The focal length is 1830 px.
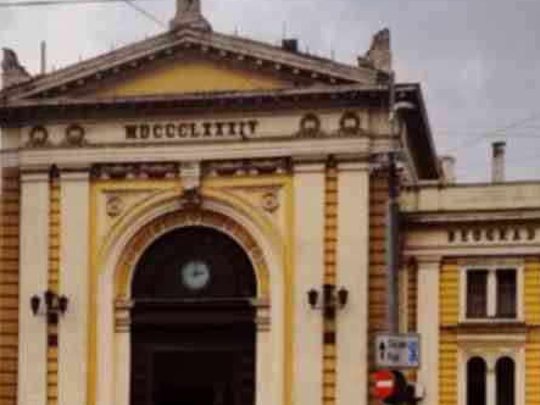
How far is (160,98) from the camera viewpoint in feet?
201

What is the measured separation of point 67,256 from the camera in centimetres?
6213

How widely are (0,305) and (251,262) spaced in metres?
9.02

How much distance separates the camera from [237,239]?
202 feet

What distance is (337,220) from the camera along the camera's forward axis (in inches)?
2376

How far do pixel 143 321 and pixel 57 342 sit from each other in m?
2.97

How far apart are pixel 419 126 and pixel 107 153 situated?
1224 cm

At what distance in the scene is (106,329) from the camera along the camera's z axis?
61.8 m

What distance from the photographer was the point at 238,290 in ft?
202

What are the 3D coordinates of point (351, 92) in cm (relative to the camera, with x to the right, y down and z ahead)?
(266, -360, 5981)

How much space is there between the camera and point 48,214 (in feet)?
205

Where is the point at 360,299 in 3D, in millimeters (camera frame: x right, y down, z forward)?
(2943, 3164, 59800)

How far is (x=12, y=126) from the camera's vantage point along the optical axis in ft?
208

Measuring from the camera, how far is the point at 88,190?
6233cm

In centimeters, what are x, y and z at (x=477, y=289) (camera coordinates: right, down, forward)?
(705, 297, 6251)

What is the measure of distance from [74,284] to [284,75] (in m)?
10.1

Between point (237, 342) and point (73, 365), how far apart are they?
219 inches

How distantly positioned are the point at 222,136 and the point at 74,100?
5268 mm
